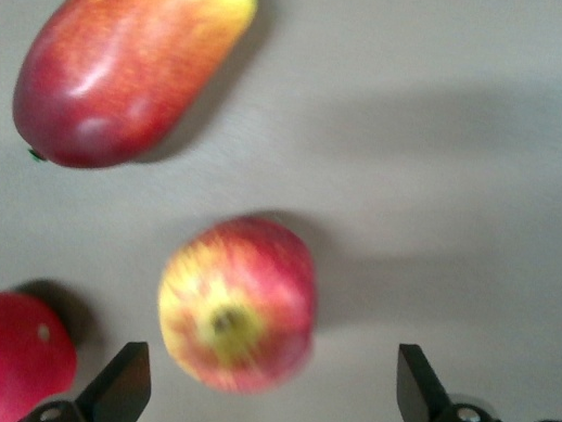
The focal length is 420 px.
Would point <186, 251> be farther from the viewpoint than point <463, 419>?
Yes.
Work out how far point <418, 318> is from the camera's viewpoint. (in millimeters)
216 millimetres.
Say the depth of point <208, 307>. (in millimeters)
161 millimetres.
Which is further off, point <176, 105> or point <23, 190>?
Point <23, 190>.
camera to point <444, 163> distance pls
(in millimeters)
201 millimetres.
